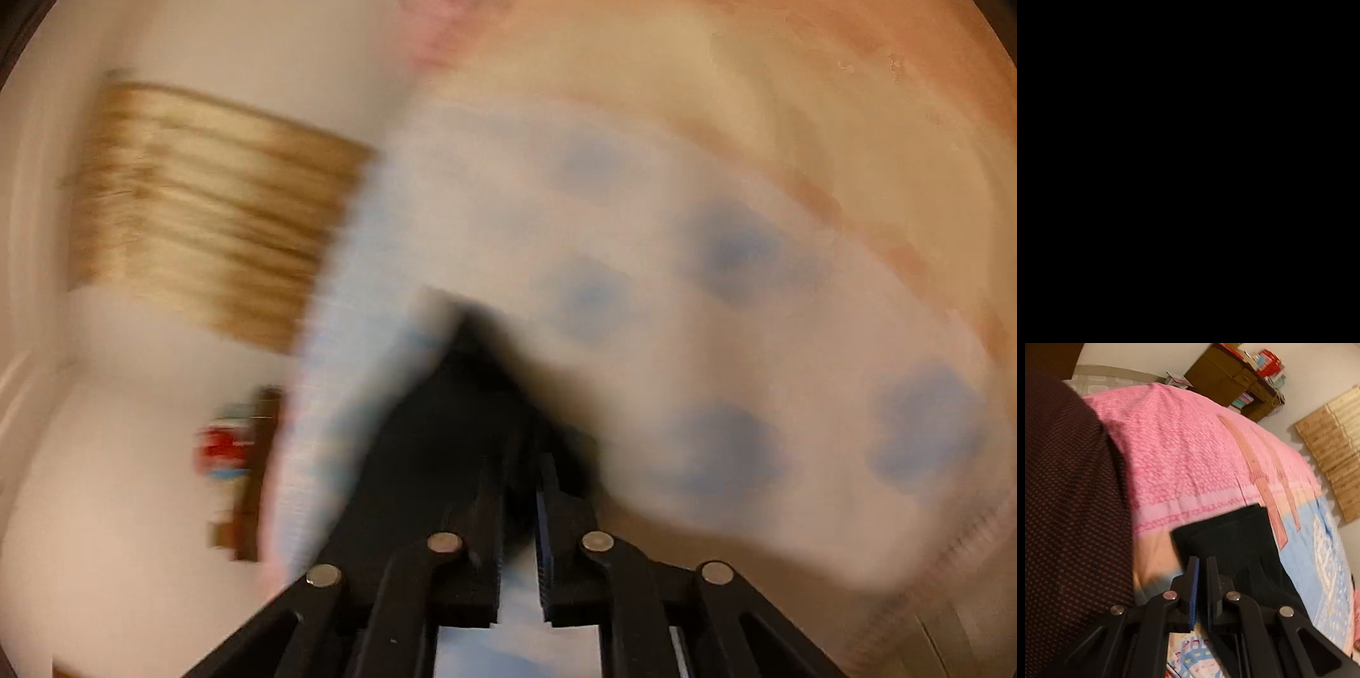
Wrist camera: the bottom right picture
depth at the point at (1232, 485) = 0.22 meters
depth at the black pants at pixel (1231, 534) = 0.18 meters
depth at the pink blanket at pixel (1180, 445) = 0.20 meters
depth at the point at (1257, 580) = 0.17 meters
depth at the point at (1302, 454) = 1.86 meters
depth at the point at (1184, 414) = 0.23 meters
